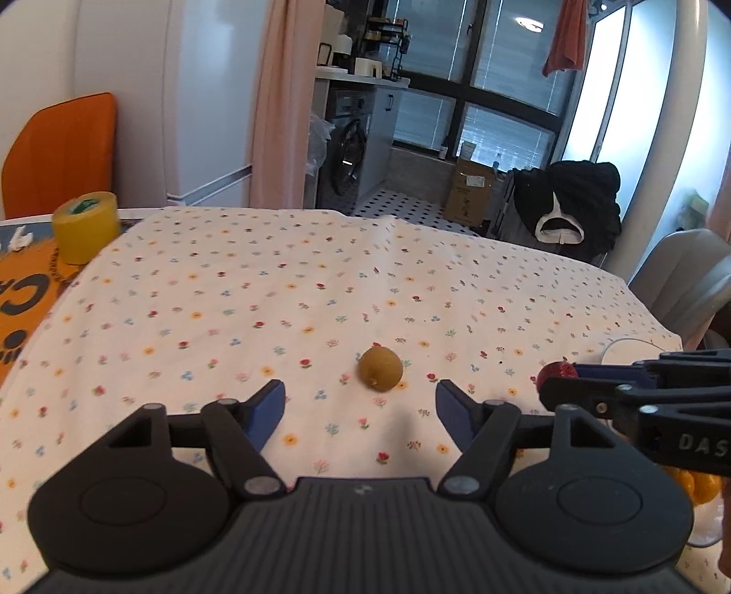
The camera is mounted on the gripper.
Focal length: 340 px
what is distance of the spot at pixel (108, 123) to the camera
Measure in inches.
22.1
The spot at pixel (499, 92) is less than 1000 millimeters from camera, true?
no
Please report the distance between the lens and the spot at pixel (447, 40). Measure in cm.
195.1
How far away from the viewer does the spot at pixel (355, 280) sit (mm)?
287
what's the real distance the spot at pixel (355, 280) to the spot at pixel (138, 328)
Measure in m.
0.180
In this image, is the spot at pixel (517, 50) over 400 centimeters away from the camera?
no
